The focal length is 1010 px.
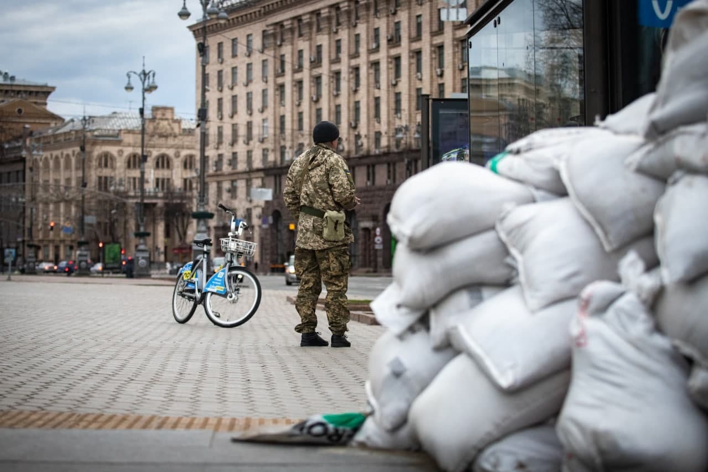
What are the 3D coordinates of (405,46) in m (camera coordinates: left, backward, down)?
(-3.34, -66.19, -12.38)

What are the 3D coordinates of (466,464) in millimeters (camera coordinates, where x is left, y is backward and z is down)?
(-395, -3574, 805)

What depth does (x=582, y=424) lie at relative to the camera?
311cm

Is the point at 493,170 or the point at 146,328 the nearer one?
the point at 493,170

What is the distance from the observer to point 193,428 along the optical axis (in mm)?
4734

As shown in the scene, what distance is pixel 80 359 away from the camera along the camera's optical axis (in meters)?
8.12

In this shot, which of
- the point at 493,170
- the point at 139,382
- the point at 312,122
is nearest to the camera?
the point at 493,170

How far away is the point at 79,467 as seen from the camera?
375 cm

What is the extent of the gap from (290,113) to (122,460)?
74.7 metres

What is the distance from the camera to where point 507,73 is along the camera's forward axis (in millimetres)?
10664

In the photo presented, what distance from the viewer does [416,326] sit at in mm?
4191

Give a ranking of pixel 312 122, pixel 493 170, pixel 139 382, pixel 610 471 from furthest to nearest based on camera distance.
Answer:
pixel 312 122, pixel 139 382, pixel 493 170, pixel 610 471

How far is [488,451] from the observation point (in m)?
3.51

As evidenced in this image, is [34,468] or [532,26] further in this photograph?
[532,26]

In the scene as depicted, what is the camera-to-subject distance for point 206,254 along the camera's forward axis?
1349 centimetres

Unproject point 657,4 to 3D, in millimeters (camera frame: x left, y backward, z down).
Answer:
(-1952, -6516, -1488)

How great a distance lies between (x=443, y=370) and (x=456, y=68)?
59693mm

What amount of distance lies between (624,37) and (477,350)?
4.13m

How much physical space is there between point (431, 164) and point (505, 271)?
46.8ft

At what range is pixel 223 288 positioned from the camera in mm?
12711

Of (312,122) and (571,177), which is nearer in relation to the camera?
(571,177)

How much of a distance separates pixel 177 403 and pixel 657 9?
3.88m

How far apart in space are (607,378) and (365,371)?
4423mm
